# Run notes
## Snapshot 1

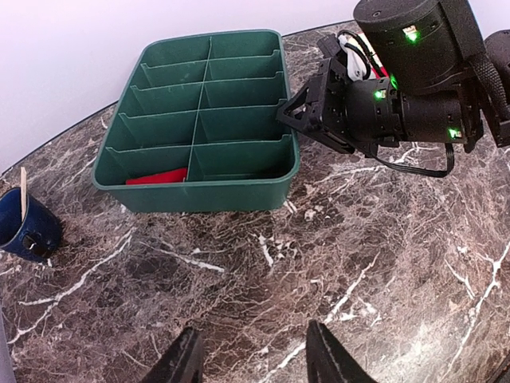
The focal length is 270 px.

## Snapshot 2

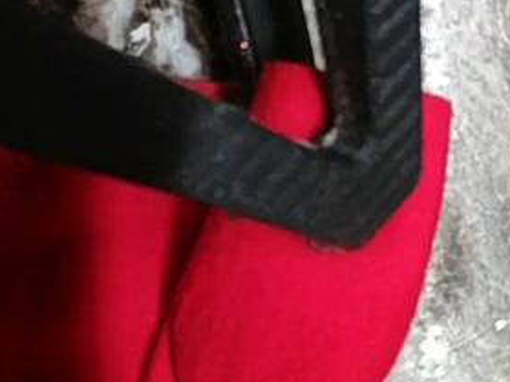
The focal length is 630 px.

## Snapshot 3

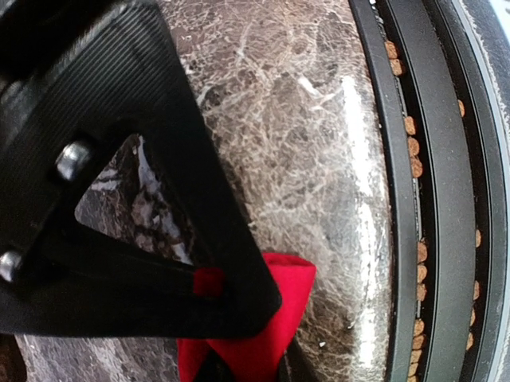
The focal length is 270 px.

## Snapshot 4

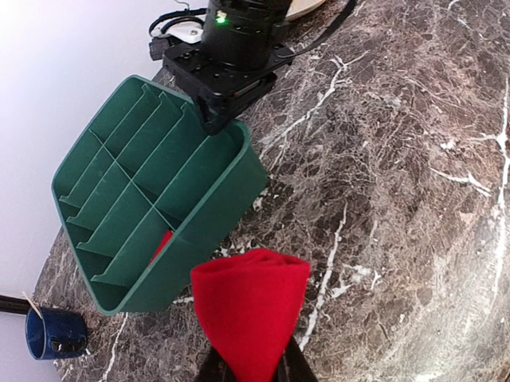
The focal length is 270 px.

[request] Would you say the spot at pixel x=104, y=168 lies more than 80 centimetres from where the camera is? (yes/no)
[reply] no
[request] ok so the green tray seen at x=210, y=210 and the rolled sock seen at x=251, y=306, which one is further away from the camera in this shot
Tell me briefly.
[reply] It would be the green tray.
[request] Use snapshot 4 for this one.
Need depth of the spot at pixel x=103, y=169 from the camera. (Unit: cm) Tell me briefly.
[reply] Maybe 35.6 centimetres.
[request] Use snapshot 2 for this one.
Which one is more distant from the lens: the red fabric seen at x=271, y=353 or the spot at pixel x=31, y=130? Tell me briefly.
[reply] the red fabric seen at x=271, y=353
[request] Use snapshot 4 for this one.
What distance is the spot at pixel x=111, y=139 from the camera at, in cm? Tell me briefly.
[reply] 35.2 centimetres.
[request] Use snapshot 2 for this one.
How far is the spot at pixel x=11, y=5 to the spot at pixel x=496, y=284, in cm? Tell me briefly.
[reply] Roughly 9.5 centimetres.
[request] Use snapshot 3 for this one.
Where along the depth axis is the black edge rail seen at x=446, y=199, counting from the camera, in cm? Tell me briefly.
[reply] Roughly 8.8 centimetres from the viewpoint.
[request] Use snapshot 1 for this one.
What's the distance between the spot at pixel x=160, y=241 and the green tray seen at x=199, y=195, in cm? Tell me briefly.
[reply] About 9.1 centimetres apart.
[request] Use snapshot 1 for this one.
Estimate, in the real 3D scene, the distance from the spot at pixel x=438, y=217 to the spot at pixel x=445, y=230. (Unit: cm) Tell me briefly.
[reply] About 2.1 centimetres apart.
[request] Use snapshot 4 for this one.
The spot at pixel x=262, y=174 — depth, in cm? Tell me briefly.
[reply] Estimated at 28.9 centimetres.
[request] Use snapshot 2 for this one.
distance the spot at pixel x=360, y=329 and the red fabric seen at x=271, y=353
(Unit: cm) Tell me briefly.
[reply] About 1.3 centimetres.
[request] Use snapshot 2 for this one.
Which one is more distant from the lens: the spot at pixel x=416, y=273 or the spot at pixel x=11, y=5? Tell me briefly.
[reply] The spot at pixel x=416, y=273 lies farther out.
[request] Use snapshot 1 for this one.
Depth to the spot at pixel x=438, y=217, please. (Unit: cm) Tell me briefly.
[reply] The camera is 31.1 centimetres from the spot at pixel x=438, y=217.
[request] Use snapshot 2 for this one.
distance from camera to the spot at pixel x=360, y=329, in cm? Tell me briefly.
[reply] Depth: 8.4 centimetres.
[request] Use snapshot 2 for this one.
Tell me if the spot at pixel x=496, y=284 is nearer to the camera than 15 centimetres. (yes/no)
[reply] yes
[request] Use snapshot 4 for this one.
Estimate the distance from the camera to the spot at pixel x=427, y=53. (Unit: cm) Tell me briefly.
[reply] Maybe 27.3 centimetres.
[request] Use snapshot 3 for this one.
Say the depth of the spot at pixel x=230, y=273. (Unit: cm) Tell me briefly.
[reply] 6.1 centimetres.
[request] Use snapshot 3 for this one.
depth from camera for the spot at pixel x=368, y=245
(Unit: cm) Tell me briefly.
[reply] Approximately 9.2 centimetres.
